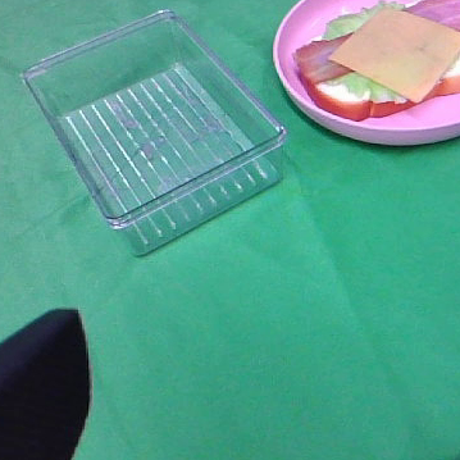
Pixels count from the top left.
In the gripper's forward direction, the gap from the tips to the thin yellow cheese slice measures 41.4 cm.
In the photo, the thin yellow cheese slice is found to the right of the gripper.
